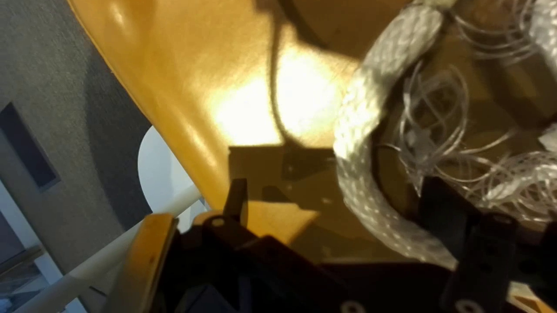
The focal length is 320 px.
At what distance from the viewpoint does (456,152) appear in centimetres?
15.1

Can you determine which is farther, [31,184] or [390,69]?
[31,184]

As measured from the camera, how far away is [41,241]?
180.5 cm

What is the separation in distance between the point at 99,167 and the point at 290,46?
1.486 m

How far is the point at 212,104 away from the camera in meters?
0.185

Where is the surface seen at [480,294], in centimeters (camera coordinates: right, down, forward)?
(4.6, 3.1, 7.3)

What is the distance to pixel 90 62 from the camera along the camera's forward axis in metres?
1.223

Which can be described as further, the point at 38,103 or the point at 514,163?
the point at 38,103

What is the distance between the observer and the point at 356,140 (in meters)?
0.157

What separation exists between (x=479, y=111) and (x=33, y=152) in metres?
1.899

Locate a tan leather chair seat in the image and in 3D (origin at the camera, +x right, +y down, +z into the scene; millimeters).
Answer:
[205,56], at (-41, -56, 178)

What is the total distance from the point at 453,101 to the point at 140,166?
1.315m

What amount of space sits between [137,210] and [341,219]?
56.02 inches

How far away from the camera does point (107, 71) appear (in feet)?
3.968

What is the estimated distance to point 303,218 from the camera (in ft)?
0.623

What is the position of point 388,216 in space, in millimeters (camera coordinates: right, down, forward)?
(57, 31, 163)

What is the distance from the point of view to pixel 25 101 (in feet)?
4.718

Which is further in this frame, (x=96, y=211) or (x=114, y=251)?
(x=96, y=211)
